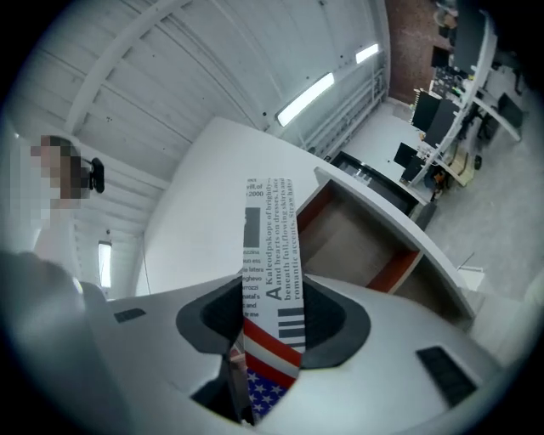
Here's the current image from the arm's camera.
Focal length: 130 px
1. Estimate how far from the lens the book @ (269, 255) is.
94 millimetres
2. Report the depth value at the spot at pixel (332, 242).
384 millimetres
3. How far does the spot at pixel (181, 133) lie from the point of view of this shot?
1160 millimetres
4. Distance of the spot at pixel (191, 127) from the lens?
1188 millimetres
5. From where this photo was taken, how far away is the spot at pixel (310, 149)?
2464 millimetres
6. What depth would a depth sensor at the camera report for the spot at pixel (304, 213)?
344 millimetres
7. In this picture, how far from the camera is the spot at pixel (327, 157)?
3080 millimetres
